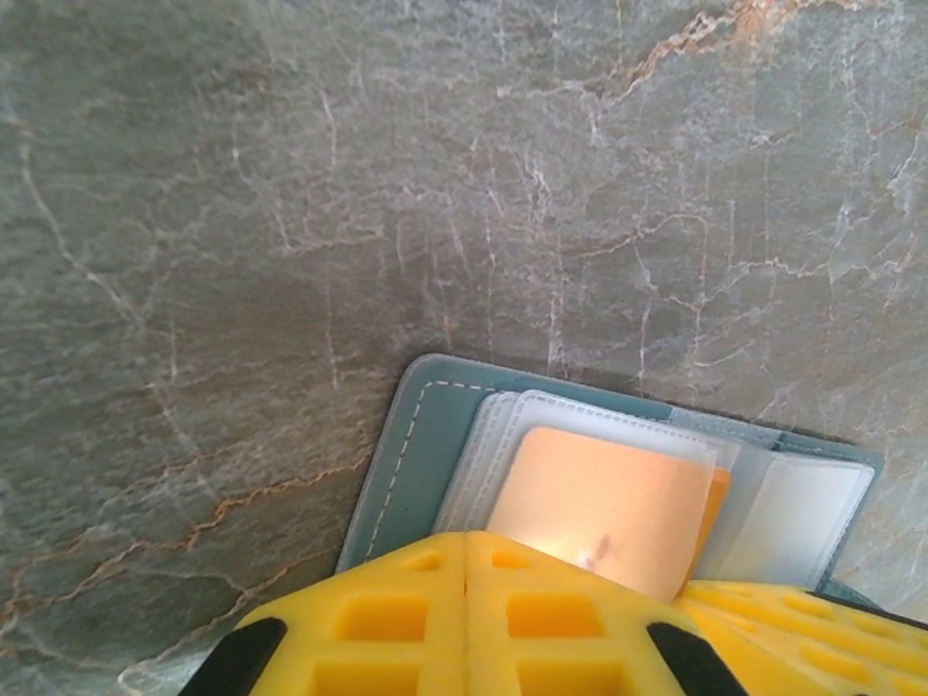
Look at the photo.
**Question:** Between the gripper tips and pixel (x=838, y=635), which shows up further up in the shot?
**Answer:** The gripper tips.

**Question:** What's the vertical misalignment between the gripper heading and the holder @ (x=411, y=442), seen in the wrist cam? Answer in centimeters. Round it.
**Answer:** Up by 2 centimetres.

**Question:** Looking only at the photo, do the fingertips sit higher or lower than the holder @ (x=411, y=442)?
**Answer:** Lower.

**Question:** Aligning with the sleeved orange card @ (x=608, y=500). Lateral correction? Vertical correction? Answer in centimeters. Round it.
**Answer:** Right by 3 centimetres; up by 0 centimetres.

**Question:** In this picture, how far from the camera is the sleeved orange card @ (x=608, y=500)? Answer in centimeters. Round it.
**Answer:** 10 centimetres.

